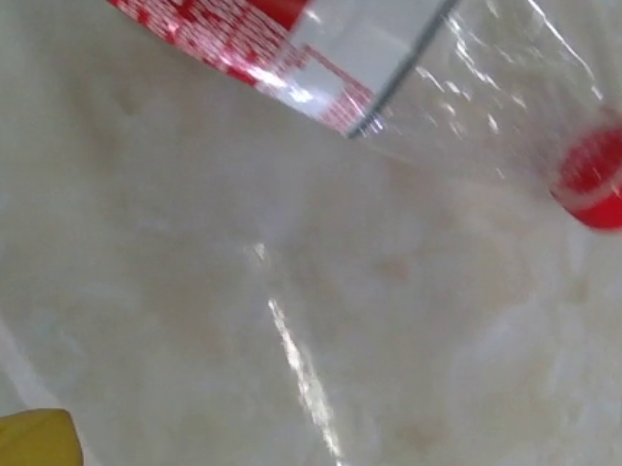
How far above or below the gripper's pointing line is the bottle located at (413, 15) in the wrist camera image? Measure in mm. Positive means down. -> -60
Compute the displacement from the fingertips to the red cap located at (618, 172) in the end-effector frame. Measure in mm. Positive means right and down and forward. -> (71, -19, 79)
How much reach is still needed along the approach axis to get level with the bottle located at (413, 15)? Measure in mm. -> 69
How big is the sideways gap from the hand to the bottle located at (413, 15), and which way? Measure in mm. Positive means right. -> 12
